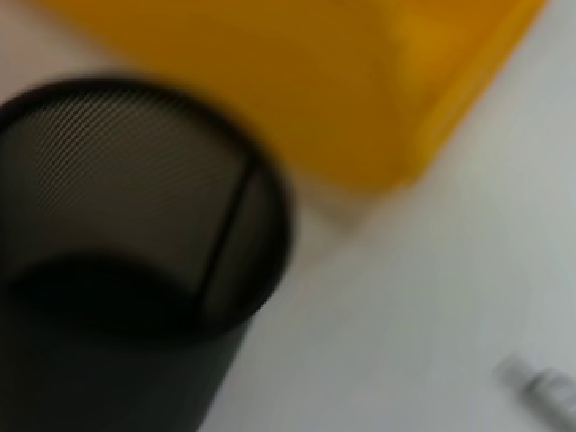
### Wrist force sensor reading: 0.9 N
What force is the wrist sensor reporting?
0.9 N

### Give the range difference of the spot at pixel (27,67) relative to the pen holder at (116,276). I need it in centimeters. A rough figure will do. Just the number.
5

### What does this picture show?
It is a blurry close-up of an empty-looking black mesh container beside a yellow-orange object, with part of a small grey item at the lower right.

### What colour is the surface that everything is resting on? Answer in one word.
White

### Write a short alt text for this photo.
A black mesh cup stands next to a yellow-orange plastic object on a white surface.

